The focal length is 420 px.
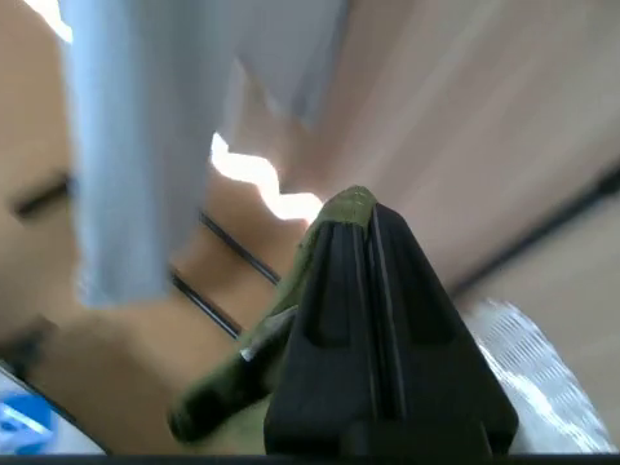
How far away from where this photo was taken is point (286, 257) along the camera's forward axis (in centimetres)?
102.5

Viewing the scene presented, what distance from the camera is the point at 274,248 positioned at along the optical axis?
3.340 ft

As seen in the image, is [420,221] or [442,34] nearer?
[442,34]

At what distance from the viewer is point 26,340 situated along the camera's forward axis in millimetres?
815

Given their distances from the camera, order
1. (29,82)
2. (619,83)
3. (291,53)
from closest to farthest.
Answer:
(619,83) < (291,53) < (29,82)

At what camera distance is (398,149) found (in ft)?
2.505

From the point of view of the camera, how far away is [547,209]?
0.684 m

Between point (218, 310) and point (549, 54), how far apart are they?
762 mm

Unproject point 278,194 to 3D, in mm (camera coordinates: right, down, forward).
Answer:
(-75, -92, 1032)

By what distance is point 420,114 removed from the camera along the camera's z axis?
695 mm

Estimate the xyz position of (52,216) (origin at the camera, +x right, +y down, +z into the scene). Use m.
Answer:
(-0.548, -0.034, 0.927)

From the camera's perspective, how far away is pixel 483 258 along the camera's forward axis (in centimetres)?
82.3

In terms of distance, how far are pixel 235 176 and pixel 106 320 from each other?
1.461 feet

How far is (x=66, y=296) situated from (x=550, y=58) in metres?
0.933

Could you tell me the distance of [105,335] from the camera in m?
0.854

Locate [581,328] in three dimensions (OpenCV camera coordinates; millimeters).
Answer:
(548, 194, 818)

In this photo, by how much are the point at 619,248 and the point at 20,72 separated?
1334 mm

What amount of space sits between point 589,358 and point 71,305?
42.46 inches

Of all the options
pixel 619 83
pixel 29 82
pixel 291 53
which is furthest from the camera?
pixel 29 82

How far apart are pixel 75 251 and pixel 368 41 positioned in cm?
72.2

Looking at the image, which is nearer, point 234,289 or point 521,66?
point 521,66

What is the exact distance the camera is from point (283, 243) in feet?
3.396
